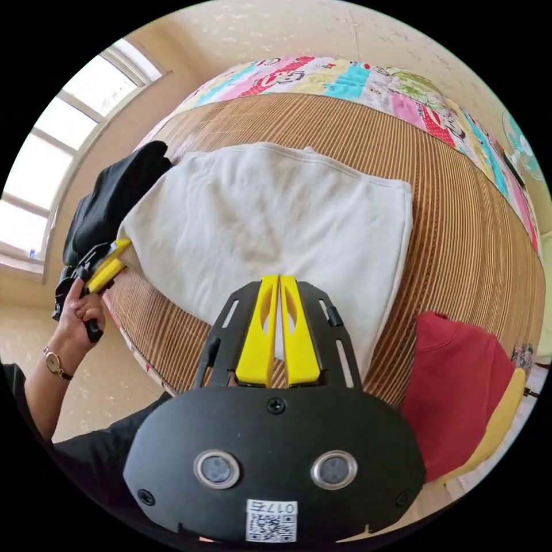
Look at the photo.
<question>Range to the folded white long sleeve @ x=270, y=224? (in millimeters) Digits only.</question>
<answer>202</answer>
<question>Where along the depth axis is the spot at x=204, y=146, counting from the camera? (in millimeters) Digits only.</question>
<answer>303</answer>
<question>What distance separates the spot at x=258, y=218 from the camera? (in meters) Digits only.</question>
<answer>0.205</answer>
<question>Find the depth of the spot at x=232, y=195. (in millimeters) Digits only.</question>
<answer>211</answer>
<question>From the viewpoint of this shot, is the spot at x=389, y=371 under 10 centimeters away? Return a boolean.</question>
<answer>False</answer>
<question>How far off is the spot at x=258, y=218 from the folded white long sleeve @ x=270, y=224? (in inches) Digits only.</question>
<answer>0.7</answer>
